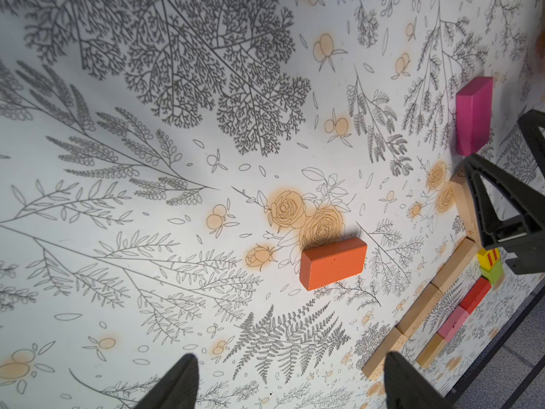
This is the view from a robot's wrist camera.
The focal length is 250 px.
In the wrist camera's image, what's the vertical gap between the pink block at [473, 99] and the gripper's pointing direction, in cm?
7.9 cm up
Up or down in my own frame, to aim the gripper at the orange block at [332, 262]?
down
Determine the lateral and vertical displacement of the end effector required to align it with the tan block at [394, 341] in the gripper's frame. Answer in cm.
14.4 cm to the right, 20.1 cm down
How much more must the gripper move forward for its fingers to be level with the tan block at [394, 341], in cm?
17.1 cm
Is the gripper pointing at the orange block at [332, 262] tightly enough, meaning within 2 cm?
no
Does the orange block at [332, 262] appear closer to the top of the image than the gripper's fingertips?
yes
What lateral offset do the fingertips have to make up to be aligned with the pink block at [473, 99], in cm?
15.8 cm to the right
